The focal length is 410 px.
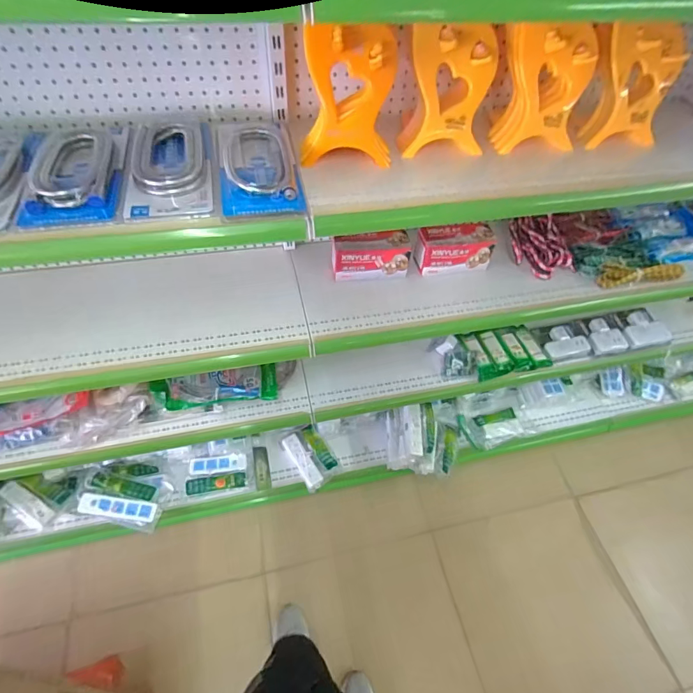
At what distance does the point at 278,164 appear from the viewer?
74.0 centimetres

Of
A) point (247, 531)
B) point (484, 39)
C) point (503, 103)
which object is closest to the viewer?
point (484, 39)

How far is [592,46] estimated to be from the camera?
78.5cm

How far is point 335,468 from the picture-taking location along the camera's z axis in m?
1.587

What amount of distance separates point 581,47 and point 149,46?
80.7 centimetres

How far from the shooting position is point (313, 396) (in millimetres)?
1370

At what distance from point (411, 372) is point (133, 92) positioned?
103.4cm

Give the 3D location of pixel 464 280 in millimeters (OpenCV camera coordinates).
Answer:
(325, -181, 1129)

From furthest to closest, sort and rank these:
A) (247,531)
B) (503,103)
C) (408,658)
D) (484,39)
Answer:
(247,531), (408,658), (503,103), (484,39)

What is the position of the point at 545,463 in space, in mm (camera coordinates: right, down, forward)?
(918, 539, 1896)

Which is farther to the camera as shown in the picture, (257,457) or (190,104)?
(257,457)

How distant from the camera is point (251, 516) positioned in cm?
165.0

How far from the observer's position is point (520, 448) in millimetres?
1881

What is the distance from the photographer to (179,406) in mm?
1119

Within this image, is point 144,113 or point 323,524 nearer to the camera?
point 144,113

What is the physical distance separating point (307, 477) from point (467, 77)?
128.6 centimetres

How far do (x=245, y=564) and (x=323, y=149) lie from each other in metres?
1.491

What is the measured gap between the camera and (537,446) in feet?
6.261

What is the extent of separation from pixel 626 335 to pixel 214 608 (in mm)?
1795

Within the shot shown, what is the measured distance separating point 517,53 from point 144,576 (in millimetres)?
1967

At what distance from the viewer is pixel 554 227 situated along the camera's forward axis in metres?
1.249

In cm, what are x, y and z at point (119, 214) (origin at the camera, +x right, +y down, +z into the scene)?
(-35.1, -20.4, 63.6)

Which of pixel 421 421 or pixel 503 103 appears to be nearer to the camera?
pixel 503 103
